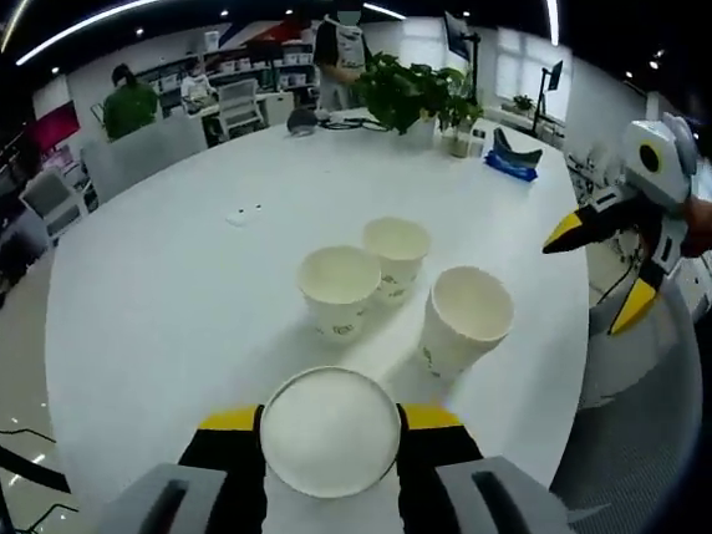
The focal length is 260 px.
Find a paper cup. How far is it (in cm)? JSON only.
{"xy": [396, 240], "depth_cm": 26.0}
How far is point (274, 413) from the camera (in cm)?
9.2
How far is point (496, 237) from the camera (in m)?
0.393
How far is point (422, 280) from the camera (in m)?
0.332
